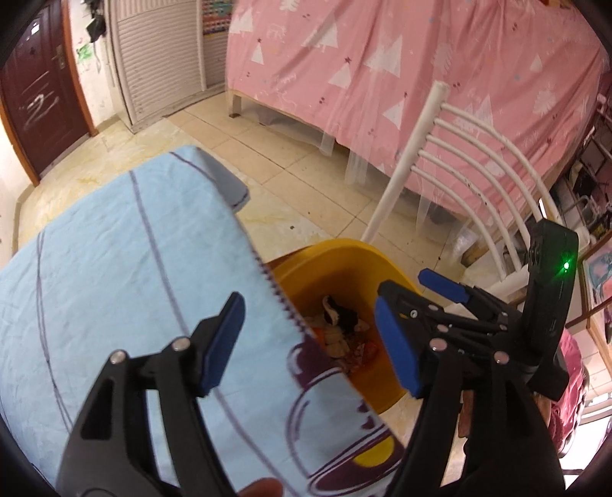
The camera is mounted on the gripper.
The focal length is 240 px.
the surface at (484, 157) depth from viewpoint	786 mm
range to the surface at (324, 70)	991 mm
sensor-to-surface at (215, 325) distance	85 mm
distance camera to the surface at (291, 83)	1130 mm
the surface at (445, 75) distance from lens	739 mm
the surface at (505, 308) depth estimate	153 mm
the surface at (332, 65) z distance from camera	955 mm
